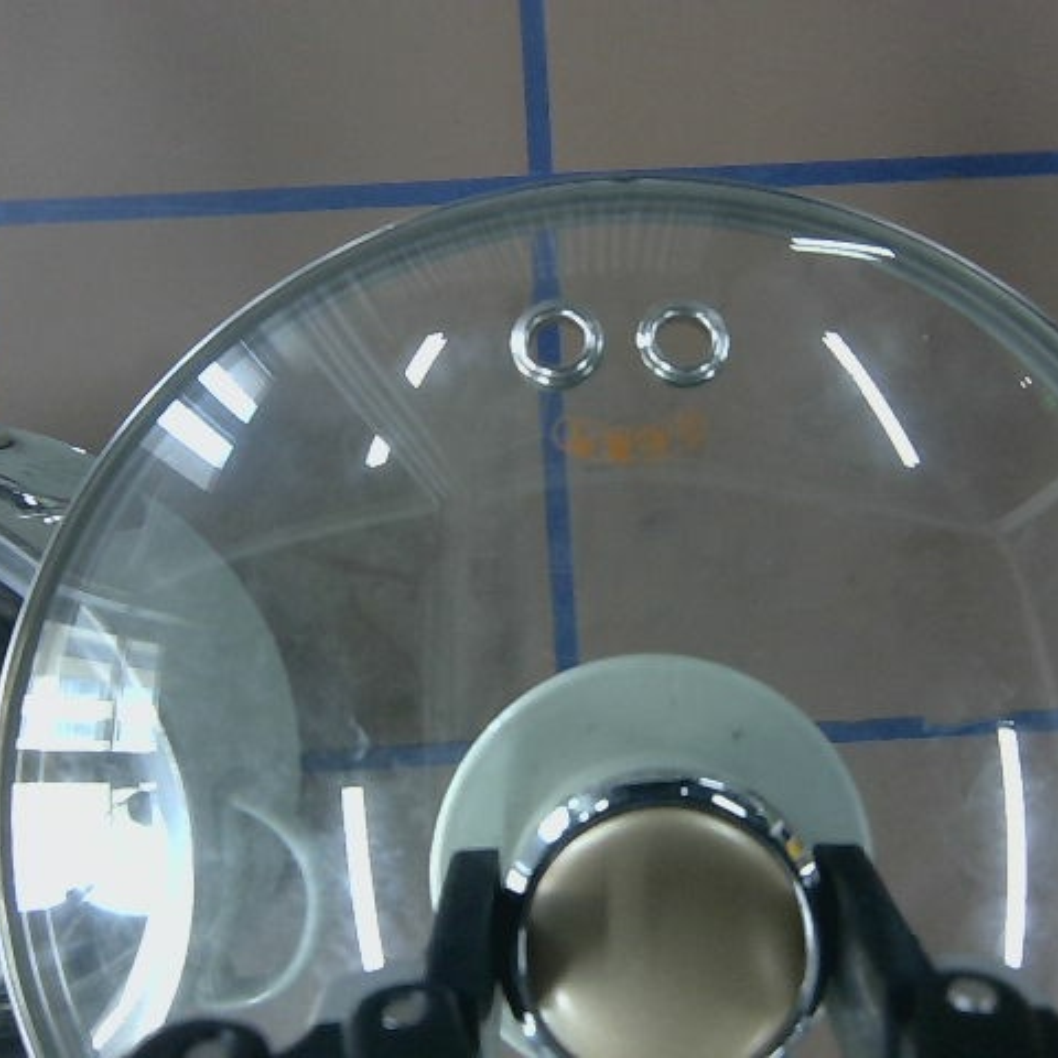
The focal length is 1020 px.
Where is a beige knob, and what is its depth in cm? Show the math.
Location: (664, 926)
Edges: (527, 932), (805, 932)
Size in pixels = 805 − 527 = 278 px
Real size ≈ 3.7 cm
Depth = focal length × real size / size in pixels = 1020 × 3.7 / 278 = 13.6 cm
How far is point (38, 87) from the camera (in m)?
0.415
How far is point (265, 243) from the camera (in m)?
0.421
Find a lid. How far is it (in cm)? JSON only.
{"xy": [966, 666], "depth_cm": 39.9}
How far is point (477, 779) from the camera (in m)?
0.161
